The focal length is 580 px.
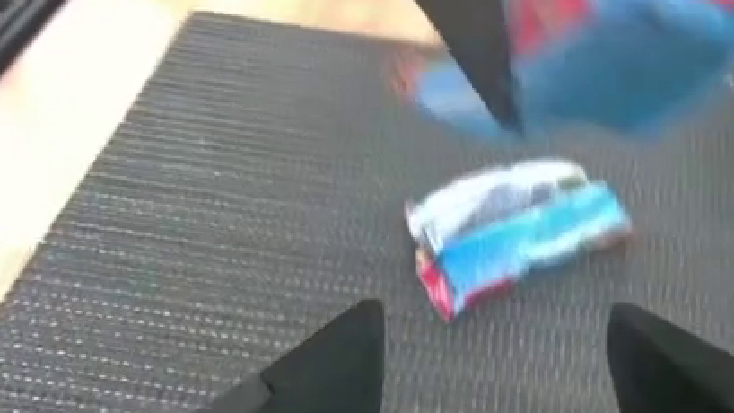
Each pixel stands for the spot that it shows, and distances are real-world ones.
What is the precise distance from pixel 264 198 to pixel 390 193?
72mm

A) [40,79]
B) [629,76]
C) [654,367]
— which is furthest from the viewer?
[40,79]

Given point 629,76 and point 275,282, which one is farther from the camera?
point 275,282

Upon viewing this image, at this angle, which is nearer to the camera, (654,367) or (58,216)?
(654,367)

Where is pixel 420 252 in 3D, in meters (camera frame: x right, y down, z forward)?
(0.029, 0.024, 0.309)

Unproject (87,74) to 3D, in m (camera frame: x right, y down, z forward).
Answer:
(-0.185, -0.087, 0.421)

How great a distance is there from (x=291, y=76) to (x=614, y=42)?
0.325 meters

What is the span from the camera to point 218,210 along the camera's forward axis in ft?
1.121

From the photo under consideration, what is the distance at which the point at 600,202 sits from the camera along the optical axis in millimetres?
311

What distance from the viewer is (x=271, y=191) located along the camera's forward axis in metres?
0.350

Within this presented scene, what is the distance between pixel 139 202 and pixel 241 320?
0.331ft

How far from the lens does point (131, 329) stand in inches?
11.62

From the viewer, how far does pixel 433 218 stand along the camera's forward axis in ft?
0.992

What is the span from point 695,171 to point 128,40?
0.400 meters

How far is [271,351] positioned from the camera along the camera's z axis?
0.285m

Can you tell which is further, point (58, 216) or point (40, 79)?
point (40, 79)

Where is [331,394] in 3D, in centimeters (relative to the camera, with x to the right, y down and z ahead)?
(-0.5, 2.4, 7.6)

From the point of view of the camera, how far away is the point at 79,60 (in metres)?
0.431

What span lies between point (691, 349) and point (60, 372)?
28.1 centimetres

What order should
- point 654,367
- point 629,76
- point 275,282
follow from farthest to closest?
point 275,282 → point 629,76 → point 654,367

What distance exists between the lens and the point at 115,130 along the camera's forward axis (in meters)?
0.384

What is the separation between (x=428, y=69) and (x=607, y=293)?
0.682 ft

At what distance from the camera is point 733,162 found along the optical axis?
0.362m
